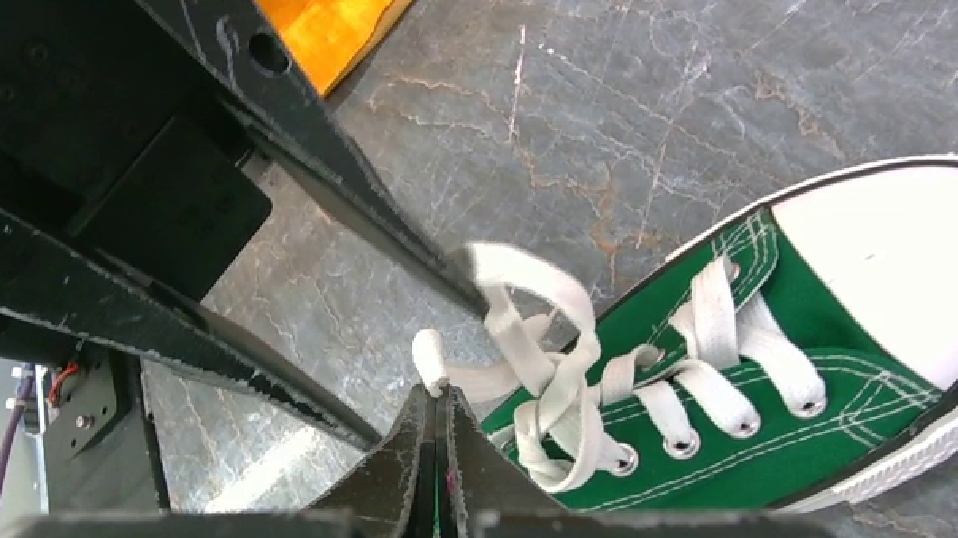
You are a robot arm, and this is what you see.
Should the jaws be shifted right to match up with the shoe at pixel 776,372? Yes
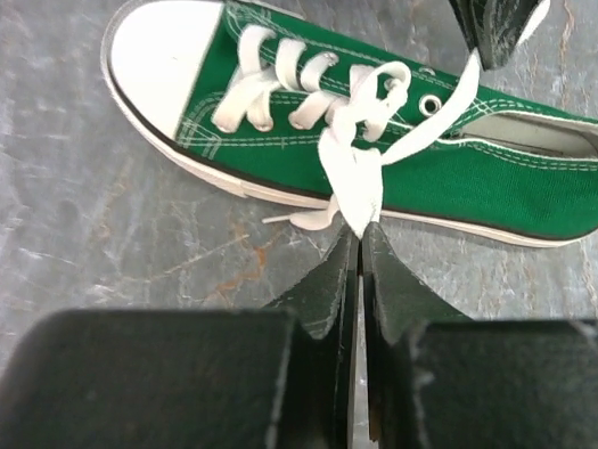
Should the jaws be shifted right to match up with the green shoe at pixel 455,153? Yes
